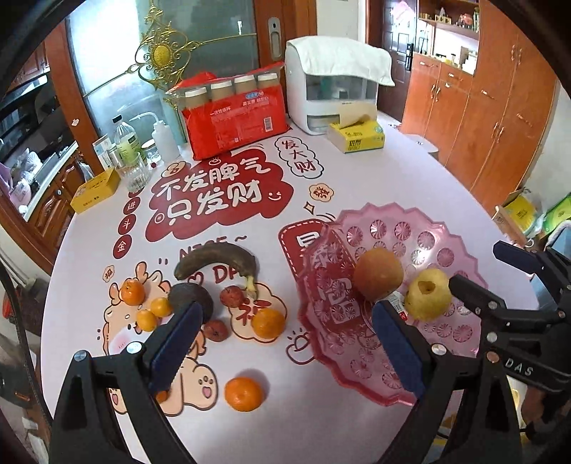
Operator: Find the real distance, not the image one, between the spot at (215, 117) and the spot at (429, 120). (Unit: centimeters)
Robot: About 200.4 centimeters
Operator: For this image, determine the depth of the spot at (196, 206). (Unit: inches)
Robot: About 16.8 inches
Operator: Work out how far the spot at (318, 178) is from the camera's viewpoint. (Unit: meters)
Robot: About 0.456 meters
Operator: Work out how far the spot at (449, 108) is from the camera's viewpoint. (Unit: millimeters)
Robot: About 1193 millimeters
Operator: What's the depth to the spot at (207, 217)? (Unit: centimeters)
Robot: About 40.5 centimeters
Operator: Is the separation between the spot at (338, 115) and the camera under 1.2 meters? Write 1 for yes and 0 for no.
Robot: 1
